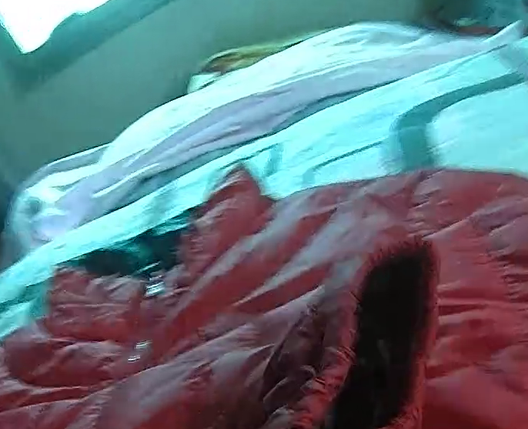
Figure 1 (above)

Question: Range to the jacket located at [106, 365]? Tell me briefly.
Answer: Maybe 321 mm.

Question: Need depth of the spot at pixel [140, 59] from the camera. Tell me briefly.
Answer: The camera is 1769 mm from the spot at pixel [140, 59].

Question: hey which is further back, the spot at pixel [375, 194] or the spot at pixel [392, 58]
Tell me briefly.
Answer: The spot at pixel [392, 58] is further away.

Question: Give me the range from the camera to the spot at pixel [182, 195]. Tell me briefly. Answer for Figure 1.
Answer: It's roughly 521 mm from the lens.

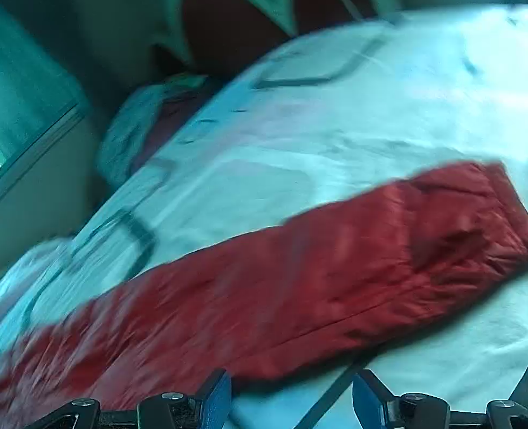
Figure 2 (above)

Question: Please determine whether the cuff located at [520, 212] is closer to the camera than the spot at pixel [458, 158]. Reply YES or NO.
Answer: YES

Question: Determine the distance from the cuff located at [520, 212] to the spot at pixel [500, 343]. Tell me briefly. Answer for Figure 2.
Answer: Straight line: 76 mm.

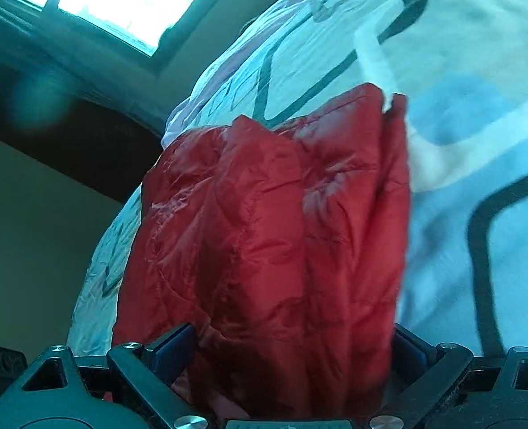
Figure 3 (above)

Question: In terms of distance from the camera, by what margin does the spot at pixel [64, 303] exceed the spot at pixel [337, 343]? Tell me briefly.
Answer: The spot at pixel [64, 303] sits 1918 mm further back.

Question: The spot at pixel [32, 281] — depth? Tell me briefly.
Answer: The depth is 1920 mm.

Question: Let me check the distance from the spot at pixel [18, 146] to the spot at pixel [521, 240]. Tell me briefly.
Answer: roughly 3059 mm

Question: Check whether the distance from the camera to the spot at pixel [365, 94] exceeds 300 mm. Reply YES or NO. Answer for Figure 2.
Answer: YES

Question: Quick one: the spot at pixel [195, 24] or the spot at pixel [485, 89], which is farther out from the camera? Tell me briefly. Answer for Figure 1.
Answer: The spot at pixel [195, 24], I'd say.

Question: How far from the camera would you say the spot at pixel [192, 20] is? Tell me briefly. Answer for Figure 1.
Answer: 1717 mm.

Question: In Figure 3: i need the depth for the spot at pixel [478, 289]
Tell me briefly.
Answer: I'd estimate 112 mm.

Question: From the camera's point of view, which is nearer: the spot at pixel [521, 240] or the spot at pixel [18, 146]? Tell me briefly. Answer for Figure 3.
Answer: It's the spot at pixel [521, 240].

